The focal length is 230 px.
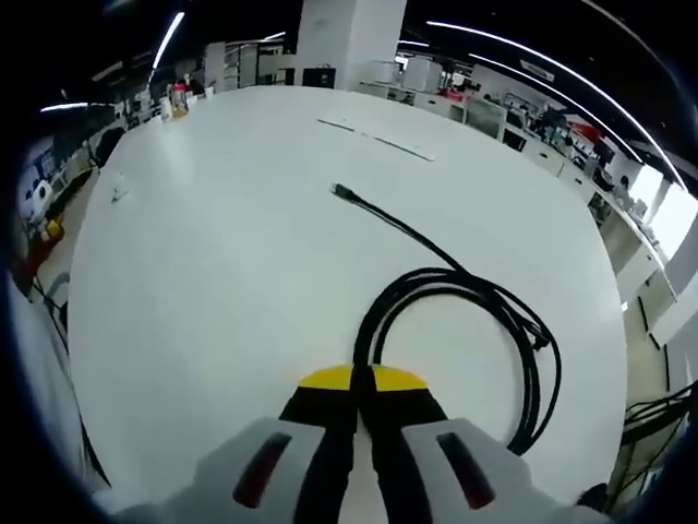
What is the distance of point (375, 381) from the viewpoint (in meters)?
0.089

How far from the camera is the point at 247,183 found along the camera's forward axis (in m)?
0.248

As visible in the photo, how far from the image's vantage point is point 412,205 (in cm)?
25.3

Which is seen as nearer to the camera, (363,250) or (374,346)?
(374,346)

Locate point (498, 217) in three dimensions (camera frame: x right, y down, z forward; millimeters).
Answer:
(190, -68, 274)

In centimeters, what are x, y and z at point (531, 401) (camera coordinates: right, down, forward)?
(12.8, 10.2, 11.6)

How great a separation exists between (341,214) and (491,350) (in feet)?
0.600

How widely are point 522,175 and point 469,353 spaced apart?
56.2 cm

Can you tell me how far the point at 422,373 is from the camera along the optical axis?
13.2cm

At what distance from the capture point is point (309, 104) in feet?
2.087

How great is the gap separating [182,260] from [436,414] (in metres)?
0.218

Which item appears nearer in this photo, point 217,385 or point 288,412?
point 288,412

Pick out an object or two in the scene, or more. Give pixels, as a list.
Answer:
- black Type-C cable (458, 306)
- adapter (117, 197)

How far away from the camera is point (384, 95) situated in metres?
2.324

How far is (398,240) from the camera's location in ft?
0.688

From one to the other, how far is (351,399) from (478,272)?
0.170 meters

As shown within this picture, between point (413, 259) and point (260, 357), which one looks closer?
point (260, 357)

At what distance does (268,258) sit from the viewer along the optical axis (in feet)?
0.580
